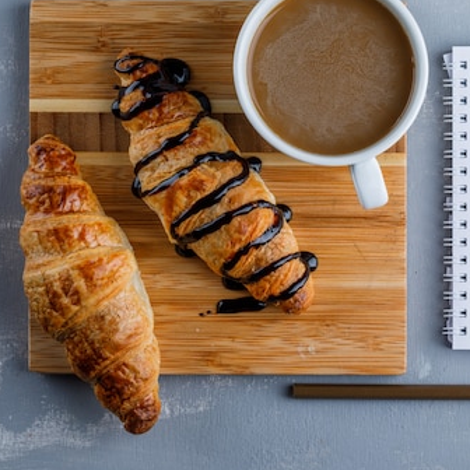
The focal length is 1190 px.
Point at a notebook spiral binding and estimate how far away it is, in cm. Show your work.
Position in the image: (456, 200)
Edges: (451, 337), (456, 63)
Size in pixels = √((456 − 451)² + (337 − 63)²) = 274 px
Real size ≈ 13.3 cm
Distance = focal length × real size ÷ size in pixels = 1190 × 13.3 ÷ 274 = 57.8 cm
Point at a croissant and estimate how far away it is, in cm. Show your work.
Position in the image: (87, 287)
Edges: (34, 144), (143, 430)
Size in pixels = √((143 − 34)² + (430 − 144)²) = 306 px
Real size ≈ 13.8 cm
Distance = focal length × real size ÷ size in pixels = 1190 × 13.8 ÷ 306 = 53.7 cm
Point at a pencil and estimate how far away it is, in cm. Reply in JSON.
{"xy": [467, 392], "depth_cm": 57.9}
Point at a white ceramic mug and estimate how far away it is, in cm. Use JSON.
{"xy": [403, 122], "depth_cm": 51.7}
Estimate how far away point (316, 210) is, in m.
0.57
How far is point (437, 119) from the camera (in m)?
0.58
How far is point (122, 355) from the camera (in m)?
0.54
